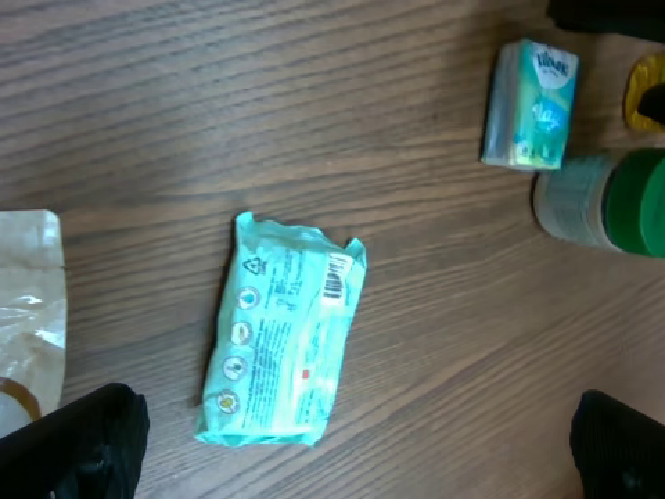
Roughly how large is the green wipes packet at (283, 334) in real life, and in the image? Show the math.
Real size ≈ 12.3 cm
Opposite edges: (263, 443), (304, 228)
Size in pixels = √((304 − 263)² + (443 − 228)²) = 219 px
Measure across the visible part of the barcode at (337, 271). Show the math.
Real size ≈ 2.9 cm
Opposite edges: (332, 304), (341, 254)
Size in pixels = √((341 − 332)² + (304 − 254)²) = 51 px
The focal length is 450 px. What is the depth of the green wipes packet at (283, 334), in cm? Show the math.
Depth = focal length × real size / size in pixels = 450 × 12.3 / 219 = 25.3 cm
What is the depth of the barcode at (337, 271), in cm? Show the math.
Depth = focal length × real size / size in pixels = 450 × 2.9 / 51 = 25.6 cm
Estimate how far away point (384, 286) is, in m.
0.293
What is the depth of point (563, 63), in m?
0.283
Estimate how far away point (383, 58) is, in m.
0.263
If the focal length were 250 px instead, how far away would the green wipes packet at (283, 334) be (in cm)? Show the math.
Depth = focal length × real size / size in pixels = 250 × 12.3 / 219 = 14.0 cm
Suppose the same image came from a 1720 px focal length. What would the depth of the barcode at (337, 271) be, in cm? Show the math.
Depth = focal length × real size / size in pixels = 1720 × 2.9 / 51 = 97.8 cm
